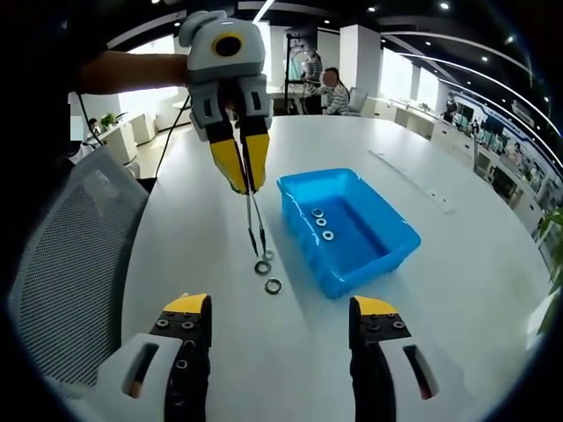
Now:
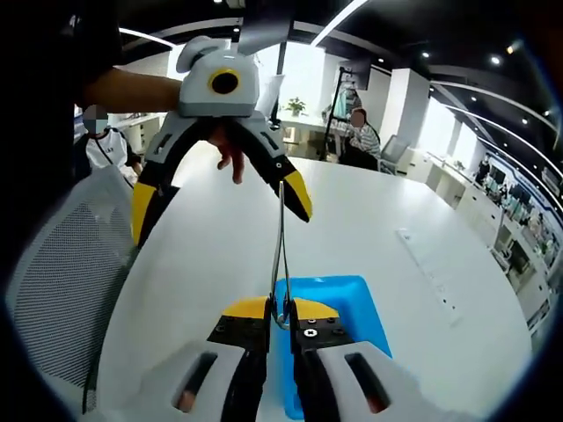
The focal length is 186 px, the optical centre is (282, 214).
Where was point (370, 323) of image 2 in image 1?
[370, 202]
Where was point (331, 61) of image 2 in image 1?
[276, 31]
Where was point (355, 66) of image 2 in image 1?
[301, 31]
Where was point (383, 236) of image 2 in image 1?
[358, 156]
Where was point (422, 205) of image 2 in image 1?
[390, 134]
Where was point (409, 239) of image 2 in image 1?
[384, 156]
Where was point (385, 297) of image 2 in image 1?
hidden
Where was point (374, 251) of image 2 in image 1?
[354, 165]
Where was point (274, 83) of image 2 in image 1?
hidden
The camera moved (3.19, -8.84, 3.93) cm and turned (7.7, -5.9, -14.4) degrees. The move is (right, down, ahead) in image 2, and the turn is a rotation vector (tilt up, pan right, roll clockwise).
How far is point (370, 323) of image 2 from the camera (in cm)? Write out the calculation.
Match in image 1: (370, 202)
Lens distortion: too large to triangulate
Depth by eye ~ 18.3 cm
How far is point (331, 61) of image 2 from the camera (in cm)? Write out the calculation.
Match in image 1: (276, 31)
Lens distortion: too large to triangulate
Depth by eye ~ 283.7 cm
